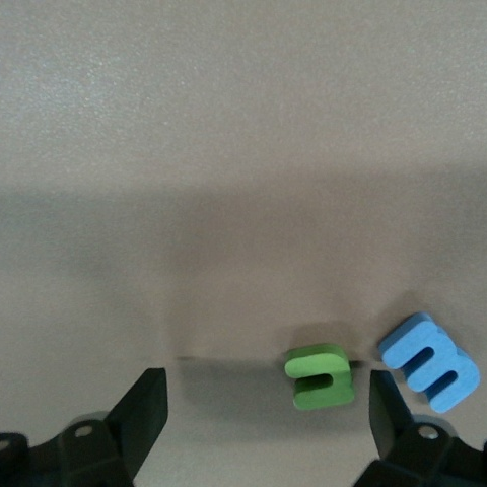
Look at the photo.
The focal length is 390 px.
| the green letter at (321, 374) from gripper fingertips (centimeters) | 2.7 |
